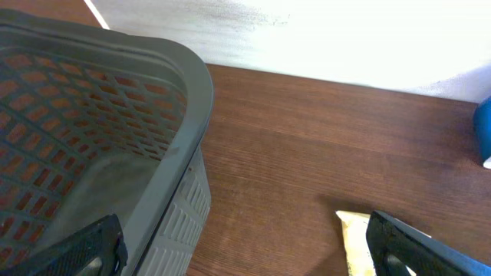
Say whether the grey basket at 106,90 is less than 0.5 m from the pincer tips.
yes
